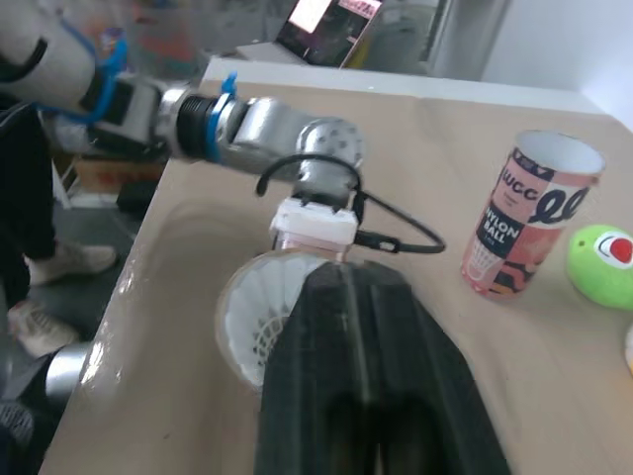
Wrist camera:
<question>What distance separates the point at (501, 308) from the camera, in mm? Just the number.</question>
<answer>364</answer>
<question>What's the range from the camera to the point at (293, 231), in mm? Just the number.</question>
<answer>244</answer>
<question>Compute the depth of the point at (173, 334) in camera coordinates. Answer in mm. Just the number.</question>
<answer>319</answer>
